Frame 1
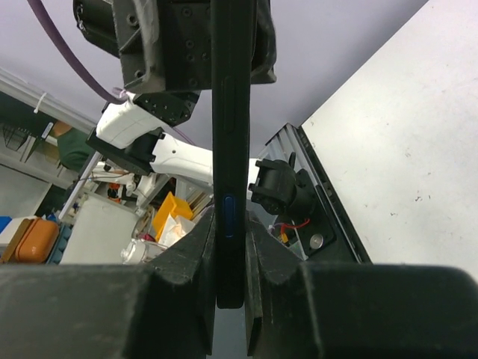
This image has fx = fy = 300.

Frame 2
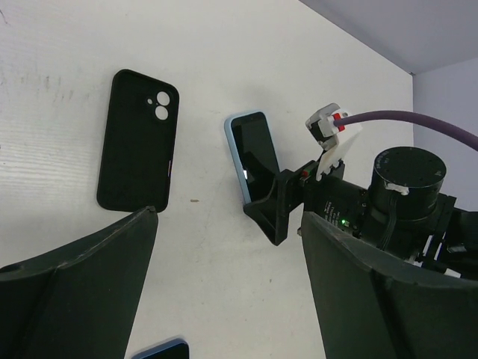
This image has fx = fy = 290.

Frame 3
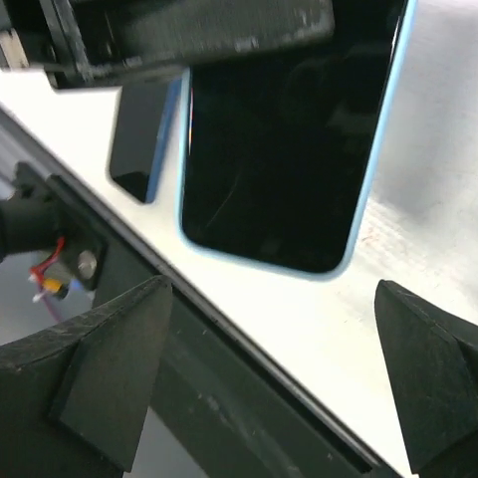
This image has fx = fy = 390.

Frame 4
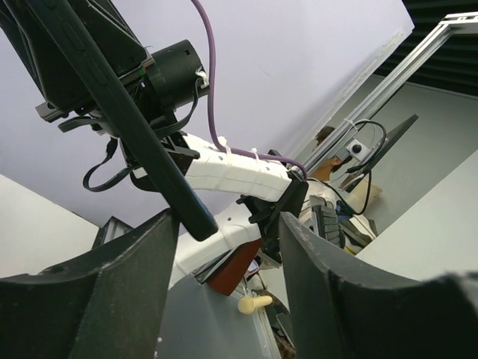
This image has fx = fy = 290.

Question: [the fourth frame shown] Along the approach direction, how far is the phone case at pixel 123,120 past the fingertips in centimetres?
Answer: Looks like 1.2 centimeters.

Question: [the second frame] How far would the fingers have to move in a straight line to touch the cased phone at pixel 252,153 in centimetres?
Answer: Around 28.1 centimeters to the cased phone at pixel 252,153.

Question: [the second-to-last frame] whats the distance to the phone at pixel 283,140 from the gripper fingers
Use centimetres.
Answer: I'd put it at 5.5 centimeters.

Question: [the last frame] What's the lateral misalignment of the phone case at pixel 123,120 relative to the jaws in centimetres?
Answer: Around 4.1 centimeters to the left.

